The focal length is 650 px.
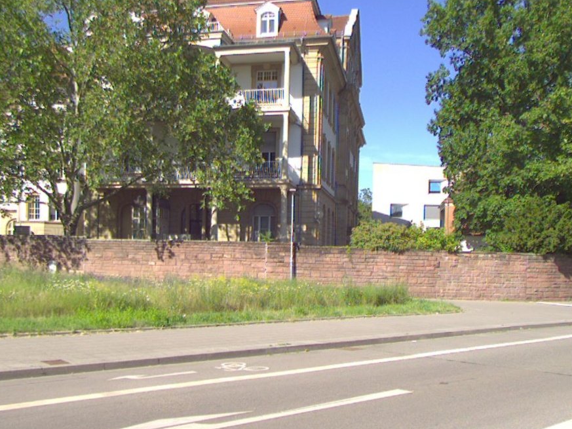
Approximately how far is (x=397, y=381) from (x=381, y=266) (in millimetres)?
21568

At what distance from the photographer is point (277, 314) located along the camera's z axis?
1641cm

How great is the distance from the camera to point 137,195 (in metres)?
42.3

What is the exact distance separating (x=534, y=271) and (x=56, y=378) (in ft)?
94.5

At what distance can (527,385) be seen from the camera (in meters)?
9.09

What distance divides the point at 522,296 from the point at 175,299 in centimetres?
2169

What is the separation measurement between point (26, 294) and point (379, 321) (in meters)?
8.92

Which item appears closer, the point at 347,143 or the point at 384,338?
the point at 384,338

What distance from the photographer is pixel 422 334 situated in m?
15.6

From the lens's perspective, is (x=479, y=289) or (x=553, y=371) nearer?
(x=553, y=371)

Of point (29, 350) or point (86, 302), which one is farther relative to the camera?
point (86, 302)

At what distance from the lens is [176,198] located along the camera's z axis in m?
44.3

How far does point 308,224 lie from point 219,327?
28451 millimetres

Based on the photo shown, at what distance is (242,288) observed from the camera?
19.2 m

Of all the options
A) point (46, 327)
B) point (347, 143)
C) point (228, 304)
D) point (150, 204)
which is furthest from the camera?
point (347, 143)

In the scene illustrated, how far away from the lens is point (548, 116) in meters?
34.1

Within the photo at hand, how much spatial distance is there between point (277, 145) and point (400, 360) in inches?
1300

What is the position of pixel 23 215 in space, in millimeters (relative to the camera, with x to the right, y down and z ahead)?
(-27915, 110, 67141)

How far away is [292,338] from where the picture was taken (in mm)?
13129

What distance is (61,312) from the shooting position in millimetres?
14025

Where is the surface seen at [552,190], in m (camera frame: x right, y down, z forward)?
(13.66, -1.13, 35.18)

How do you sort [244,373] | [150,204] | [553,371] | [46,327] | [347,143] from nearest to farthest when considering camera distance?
[244,373]
[553,371]
[46,327]
[150,204]
[347,143]

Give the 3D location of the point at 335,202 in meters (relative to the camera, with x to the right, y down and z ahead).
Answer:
(3.76, -0.83, 51.92)
